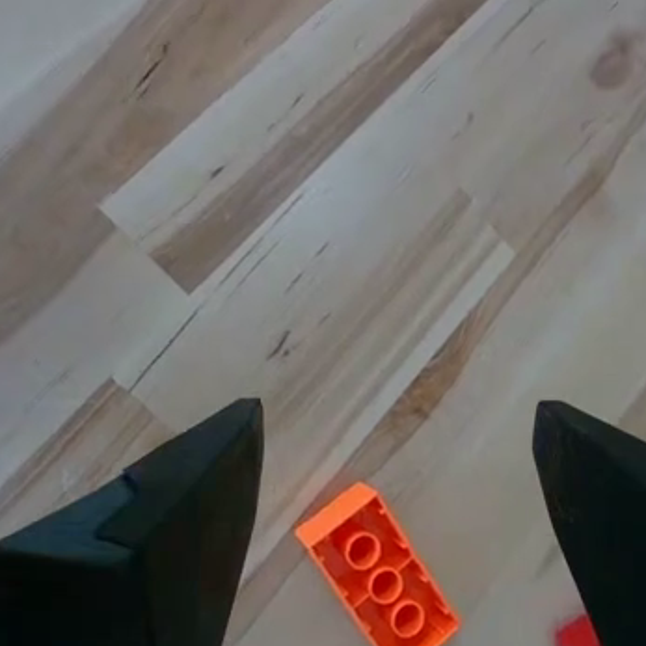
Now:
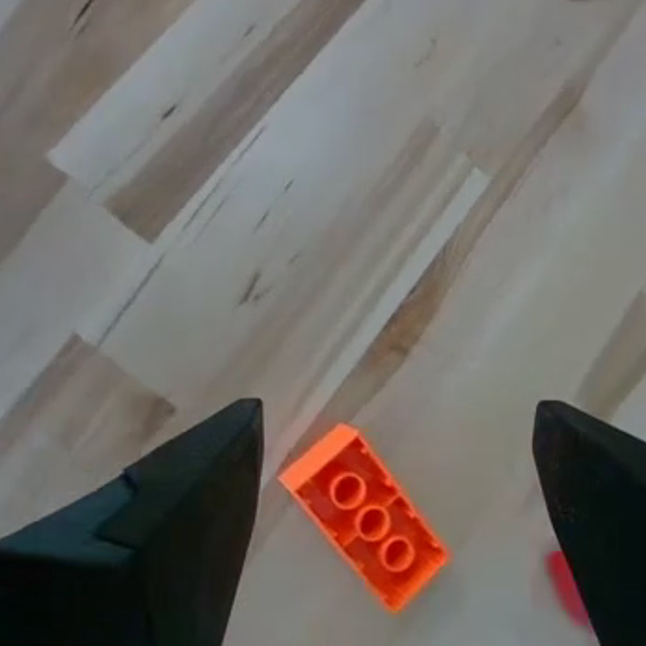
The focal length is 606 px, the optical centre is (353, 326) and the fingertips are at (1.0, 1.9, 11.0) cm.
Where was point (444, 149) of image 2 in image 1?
[473, 220]
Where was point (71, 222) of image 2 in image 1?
[117, 269]
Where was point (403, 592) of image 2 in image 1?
out of view
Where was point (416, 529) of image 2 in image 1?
[428, 594]
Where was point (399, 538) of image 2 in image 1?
[410, 603]
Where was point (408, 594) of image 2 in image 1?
out of view
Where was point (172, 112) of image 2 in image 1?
[219, 173]
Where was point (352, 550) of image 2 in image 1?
[362, 611]
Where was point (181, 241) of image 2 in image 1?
[218, 294]
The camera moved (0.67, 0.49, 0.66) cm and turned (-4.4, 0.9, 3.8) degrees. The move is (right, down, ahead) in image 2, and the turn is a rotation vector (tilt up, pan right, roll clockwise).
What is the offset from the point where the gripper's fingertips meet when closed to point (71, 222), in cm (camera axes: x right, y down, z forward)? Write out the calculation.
Match in image 1: (117, 269)
Lens distortion: small
With the camera's turn undone = (117, 269) rotated by (4.4, -0.9, -3.8) degrees = (99, 238)
Parallax in x = 99 - 71 = 28 px
Pixels from centre = 99 - 353 = -254 px
Depth = (focal length × move right - pixels from centre × move ahead) / parallax = (606 × 0.67 - (-254) × 0.66) / 28 = (406.02 - (-167.64)) / 28 = 573.66 / 28 = 20.5 cm
Right of the camera = (x - centre x) × depth / focal length = (71 - 353) × 20.5 / 606 = -9.5 cm
Down from the camera = (y - centre y) × depth / focal length = (222 - 326) × 20.5 / 606 = -3.5 cm
From the fingertips = (right, down, depth) - fingertips = (-9.5, -3.5, 20.5) - (1.0, 1.9, 11.0) = (-10.5, -5.4, 9.5) cm
Between the fingers? no
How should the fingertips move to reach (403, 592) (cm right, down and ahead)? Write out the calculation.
Match in image 1: out of view, so can't triangulate
Depth by eye ≈ 22.4 cm
Right of the camera = (x - centre x) × depth / focal length = (403 - 353) × 22.4 / 606 = 1.8 cm
Down from the camera = (y - centre y) × depth / focal length = (592 - 326) × 22.4 / 606 = 9.8 cm
From the fingertips = (right, down, depth) - fingertips = (1.8, 9.8, 22.4) - (1.0, 1.9, 11.0) = (0.8, 7.9, 11.4) cm
Between the fingers? no
